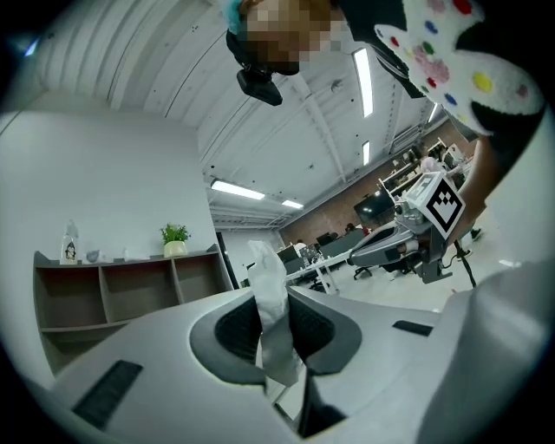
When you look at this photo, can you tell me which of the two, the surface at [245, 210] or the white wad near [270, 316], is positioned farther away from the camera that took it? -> The surface at [245, 210]
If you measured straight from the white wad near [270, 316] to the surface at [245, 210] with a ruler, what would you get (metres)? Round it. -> 3.7 m
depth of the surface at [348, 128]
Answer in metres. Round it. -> 2.3 m
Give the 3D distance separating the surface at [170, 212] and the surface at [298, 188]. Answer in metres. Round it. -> 3.7 m
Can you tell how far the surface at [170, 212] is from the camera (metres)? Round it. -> 0.7 m
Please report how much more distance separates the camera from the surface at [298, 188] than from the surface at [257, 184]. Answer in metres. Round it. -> 1.0 m
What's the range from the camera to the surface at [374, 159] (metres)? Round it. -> 3.9 m
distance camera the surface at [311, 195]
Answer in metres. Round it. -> 4.9 m
